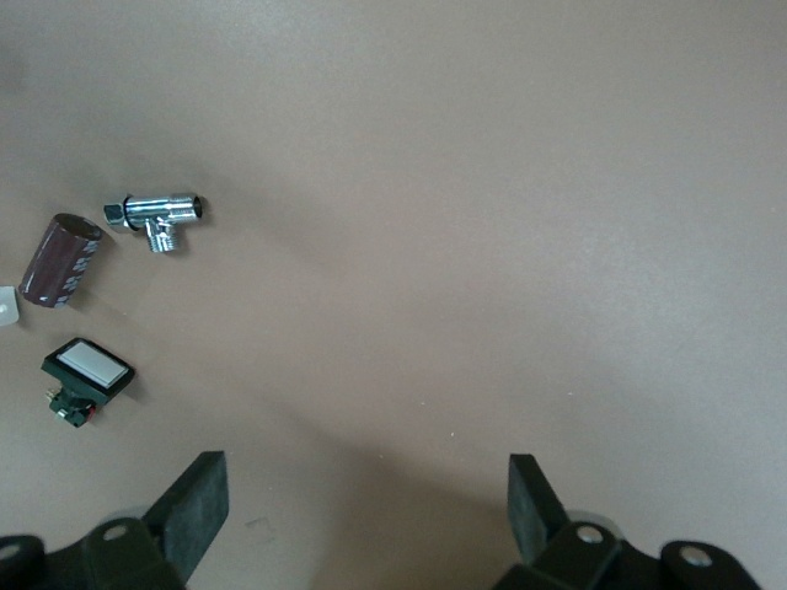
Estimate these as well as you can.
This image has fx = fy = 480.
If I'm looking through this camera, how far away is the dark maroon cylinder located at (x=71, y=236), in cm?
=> Approx. 30.9 cm
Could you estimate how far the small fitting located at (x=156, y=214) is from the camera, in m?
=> Approx. 0.311 m
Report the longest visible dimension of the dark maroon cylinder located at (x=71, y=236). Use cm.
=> Approx. 6.6 cm
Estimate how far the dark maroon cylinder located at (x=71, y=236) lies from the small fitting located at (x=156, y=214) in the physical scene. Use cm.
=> Approx. 5.7 cm
